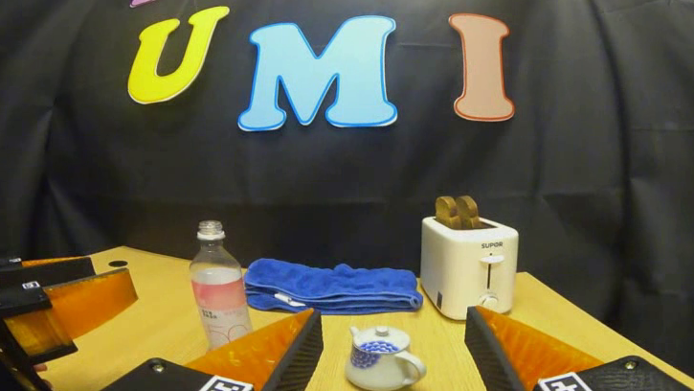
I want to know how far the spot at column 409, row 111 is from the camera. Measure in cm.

62.1 centimetres

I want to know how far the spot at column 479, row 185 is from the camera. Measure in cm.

63.5 centimetres

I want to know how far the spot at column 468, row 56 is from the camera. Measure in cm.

61.3 centimetres

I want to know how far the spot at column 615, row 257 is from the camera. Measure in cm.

46.1 centimetres

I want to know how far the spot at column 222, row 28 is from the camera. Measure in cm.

64.3 centimetres

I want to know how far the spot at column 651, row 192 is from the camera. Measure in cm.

38.3 centimetres

